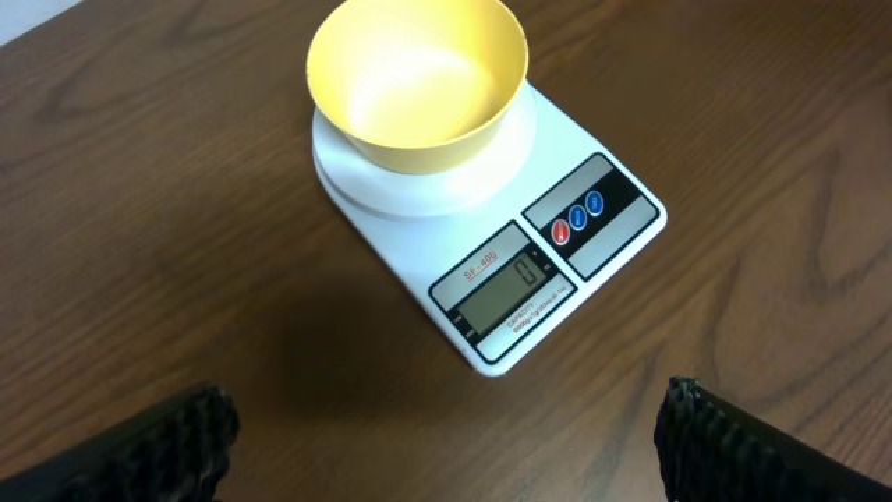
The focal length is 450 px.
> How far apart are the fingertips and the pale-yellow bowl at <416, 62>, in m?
Close to 0.250m.
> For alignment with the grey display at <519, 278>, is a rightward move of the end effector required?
yes
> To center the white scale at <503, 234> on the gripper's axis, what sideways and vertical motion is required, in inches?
To center the white scale at <503, 234> on the tool axis, the gripper moves 1.3in right and 1.4in down.
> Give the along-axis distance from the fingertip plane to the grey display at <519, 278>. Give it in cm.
Estimated 15.6cm.
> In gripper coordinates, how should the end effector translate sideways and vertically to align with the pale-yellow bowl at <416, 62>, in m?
It's 0.022m left and 0.054m up in the gripper's frame.
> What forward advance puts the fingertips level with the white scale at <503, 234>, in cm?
Roughly 17.4cm.
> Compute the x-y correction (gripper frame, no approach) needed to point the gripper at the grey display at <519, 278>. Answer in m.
The sideways and vertical offset from the gripper's axis to the grey display at <519, 278> is 0.040m right and 0.055m down.
